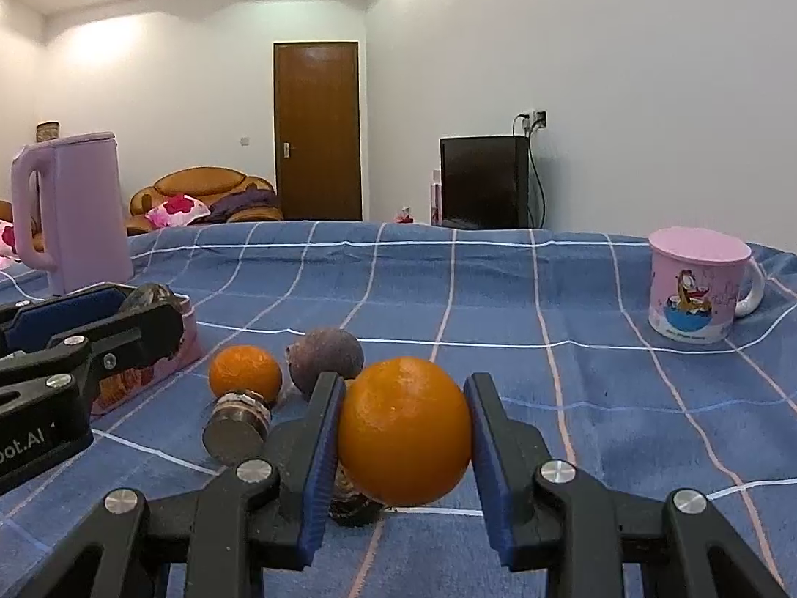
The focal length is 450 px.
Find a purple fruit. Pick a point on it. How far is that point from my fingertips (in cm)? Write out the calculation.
Where the fingertips would meet: at (404, 392), depth ≈ 12.9 cm
Purple fruit: at (324, 351), depth ≈ 26.4 cm
Ahead = object depth - fingertip depth = 26.4 - 12.9 = 13.5 cm
Right of the fingertips ≈ -4.7 cm
Down from the fingertips ≈ 1.3 cm
Straight-line distance = √(ahead² + right² + down²) = √(13.5² + (-4.7)² + 1.3²) = 14.4 cm
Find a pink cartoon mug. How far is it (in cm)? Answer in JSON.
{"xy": [698, 268], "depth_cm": 31.1}
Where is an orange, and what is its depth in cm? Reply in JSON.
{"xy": [405, 440], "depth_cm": 9.5}
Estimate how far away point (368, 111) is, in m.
4.405
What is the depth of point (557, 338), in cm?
35.3
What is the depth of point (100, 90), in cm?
356.8
